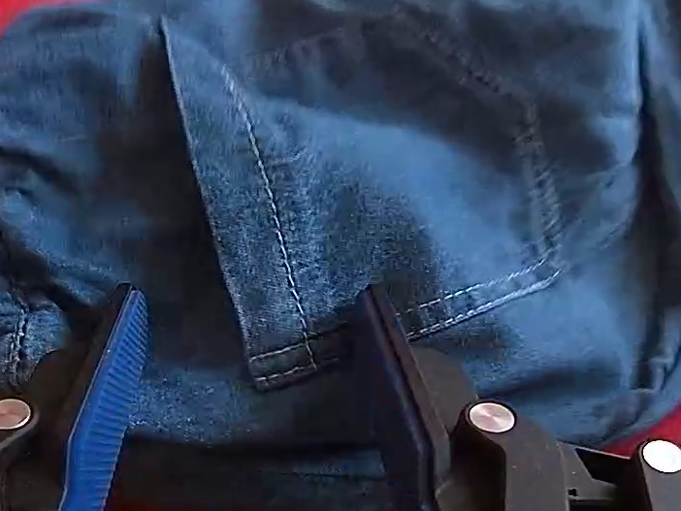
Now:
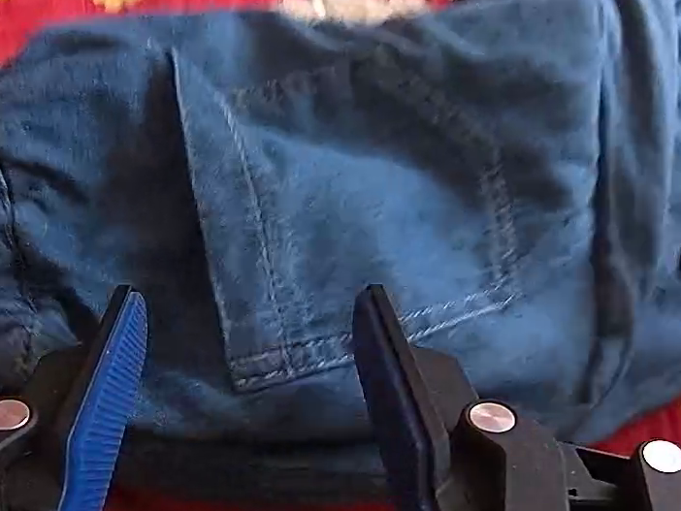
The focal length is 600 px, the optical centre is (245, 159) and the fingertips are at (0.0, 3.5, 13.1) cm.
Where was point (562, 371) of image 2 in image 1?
[617, 352]
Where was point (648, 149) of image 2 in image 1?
out of view
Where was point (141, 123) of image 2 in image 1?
[131, 101]
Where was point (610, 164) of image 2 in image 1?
[657, 110]
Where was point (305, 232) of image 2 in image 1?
[326, 206]
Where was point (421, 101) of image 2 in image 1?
[445, 59]
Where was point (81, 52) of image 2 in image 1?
[63, 30]
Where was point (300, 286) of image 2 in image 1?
[323, 269]
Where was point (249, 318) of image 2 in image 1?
[267, 310]
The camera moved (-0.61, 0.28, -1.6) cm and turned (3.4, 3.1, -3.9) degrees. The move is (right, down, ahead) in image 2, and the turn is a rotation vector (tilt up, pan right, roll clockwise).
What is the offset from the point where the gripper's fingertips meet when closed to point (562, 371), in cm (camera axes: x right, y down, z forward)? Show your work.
In image 1: (617, 352)
Lens distortion: significant, but it mostly cancels in the depth
Corrected for the turn = (617, 352) rotated by (-3.4, -3.1, 3.9) degrees = (566, 409)
Disparity in y = 409 - 371 = 38 px
Pixels from centre = 409 - 159 = 250 px
Depth = (focal length * move down - pixels from centre * move ahead) / disparity = (600 * 0.28 - 250 * (-1.6)) / 38 = (168 - (-400)) / 38 = 568 / 38 = 14.9 cm
Right of the camera ~ 9.2 cm
Down from the camera ~ 6.2 cm
Offset = (right, down, depth) - fingertips = (9.2, 6.2, 14.9) - (0.0, 3.5, 13.1) = (9.2, 2.7, 1.8) cm
Between the fingers? no
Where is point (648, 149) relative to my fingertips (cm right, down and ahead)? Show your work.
In image 1: out of view, so can't triangulate
Estimated depth ~ 20.4 cm
Right of the camera ~ 16.4 cm
Down from the camera ~ -0.4 cm
Offset = (right, down, depth) - fingertips = (16.4, -0.4, 20.4) - (0.0, 3.5, 13.1) = (16.4, -3.9, 7.3) cm
Between the fingers? no
